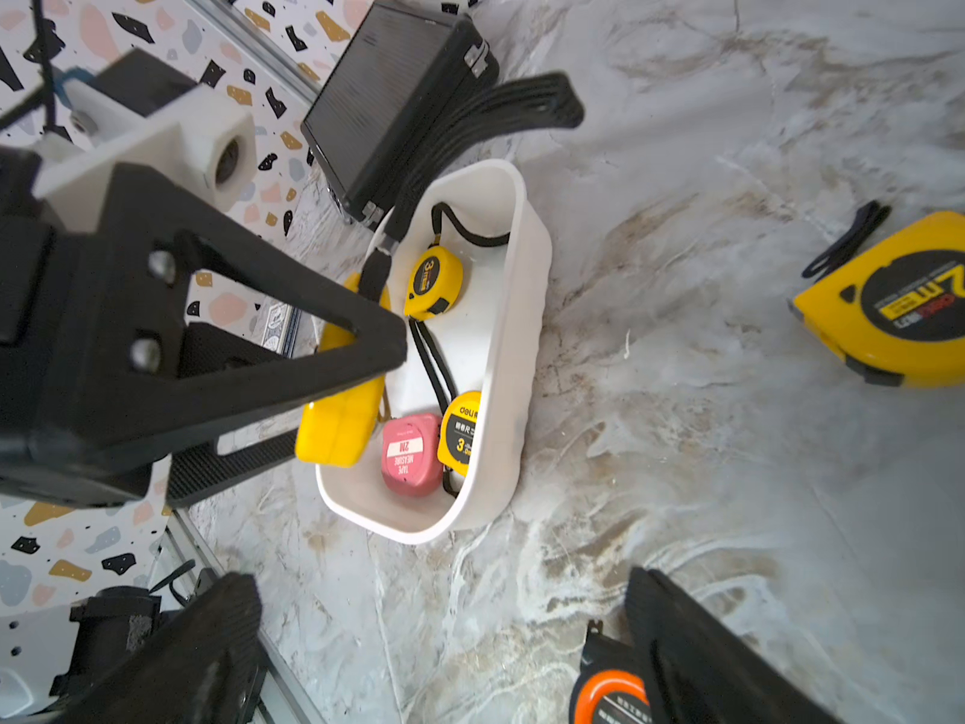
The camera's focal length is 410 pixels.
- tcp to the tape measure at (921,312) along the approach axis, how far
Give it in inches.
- The tape measure at (921,312) is 3.1 in ahead.
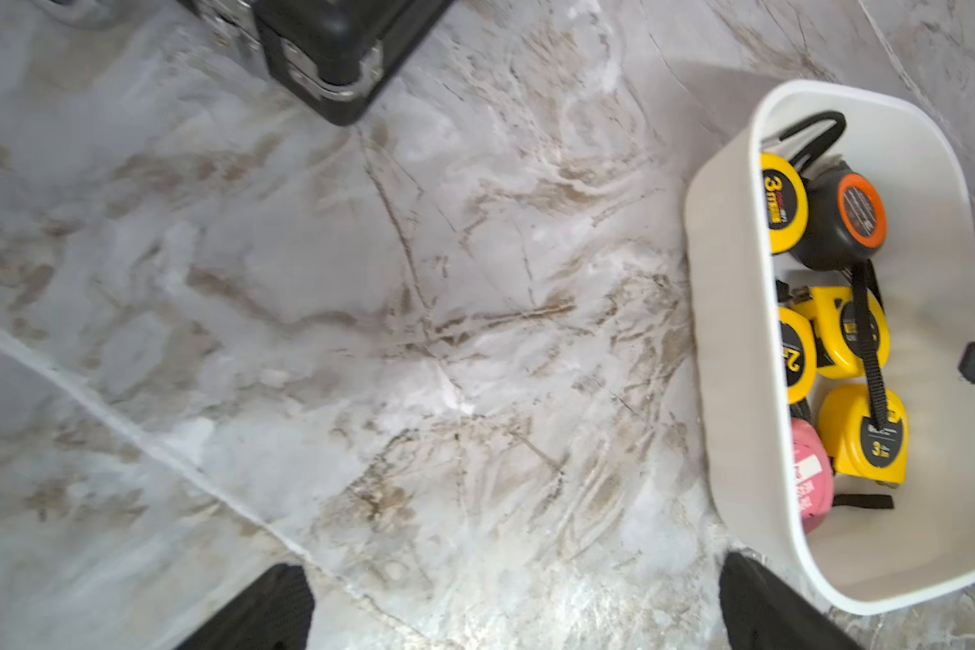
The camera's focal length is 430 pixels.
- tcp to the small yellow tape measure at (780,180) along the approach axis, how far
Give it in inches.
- The small yellow tape measure at (780,180) is 7.5 in ahead.
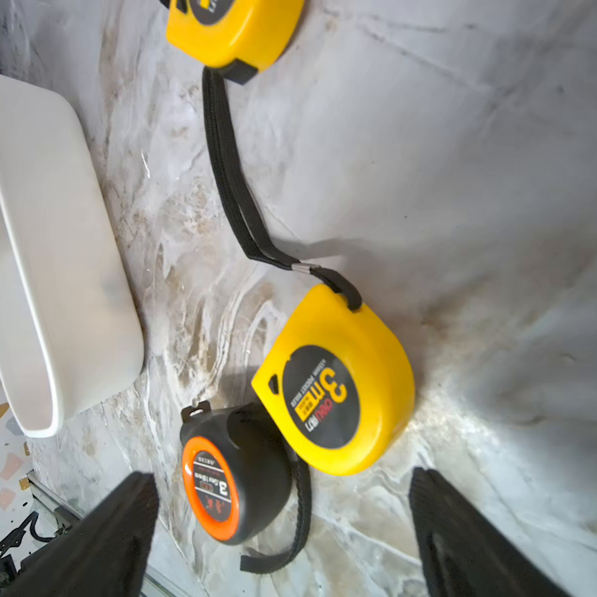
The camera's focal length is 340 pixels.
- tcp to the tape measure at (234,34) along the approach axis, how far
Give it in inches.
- The tape measure at (234,34) is 3.0 in ahead.
